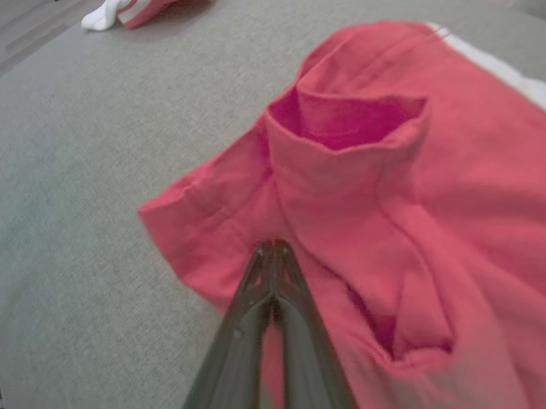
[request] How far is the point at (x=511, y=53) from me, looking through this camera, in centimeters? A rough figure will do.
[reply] The depth is 19 centimeters.
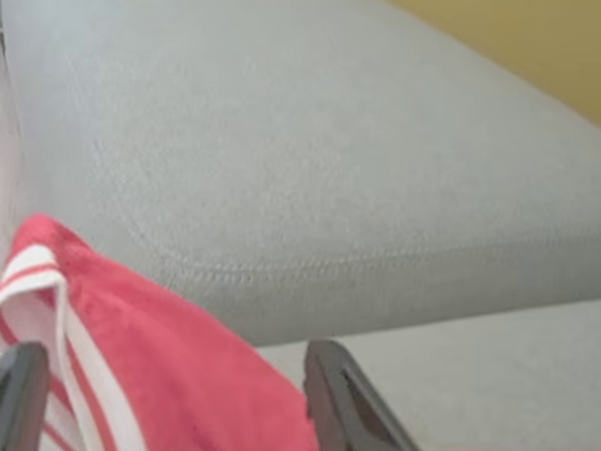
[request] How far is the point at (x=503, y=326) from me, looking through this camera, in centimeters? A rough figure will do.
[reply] The depth is 42 centimeters.
